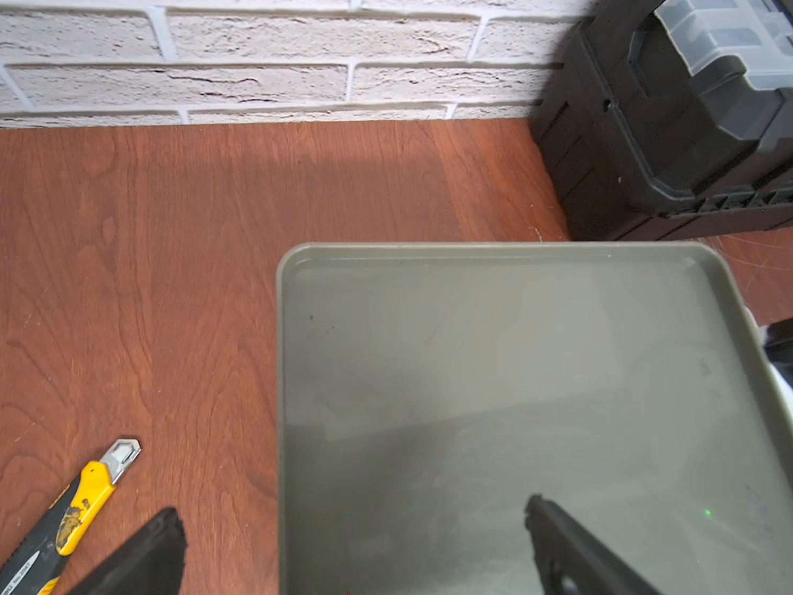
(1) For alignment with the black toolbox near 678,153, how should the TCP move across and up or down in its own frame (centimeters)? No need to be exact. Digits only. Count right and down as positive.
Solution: 27, -6
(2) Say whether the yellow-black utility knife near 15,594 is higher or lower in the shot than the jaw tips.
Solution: Lower
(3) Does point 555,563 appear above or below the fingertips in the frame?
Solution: Below
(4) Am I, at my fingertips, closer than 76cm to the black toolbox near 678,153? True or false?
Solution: True
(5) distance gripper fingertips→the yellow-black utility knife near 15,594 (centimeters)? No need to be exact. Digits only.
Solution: 31
